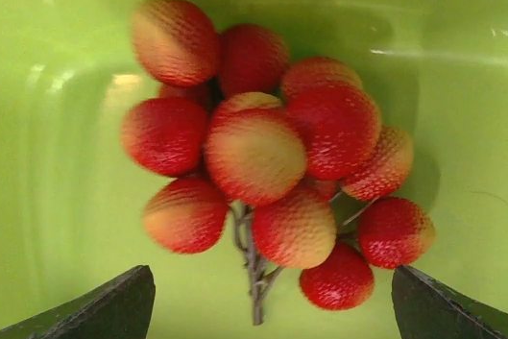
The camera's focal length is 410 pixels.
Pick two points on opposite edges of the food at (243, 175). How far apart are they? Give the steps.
Actual size ~ 11.3 cm
Edge pixels: (180, 253), (338, 60)
Size in the image = sqrt((338 - 180)**2 + (253 - 60)**2) = 249 px
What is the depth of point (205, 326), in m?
0.271
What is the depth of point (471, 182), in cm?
21.4
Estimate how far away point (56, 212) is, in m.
0.275
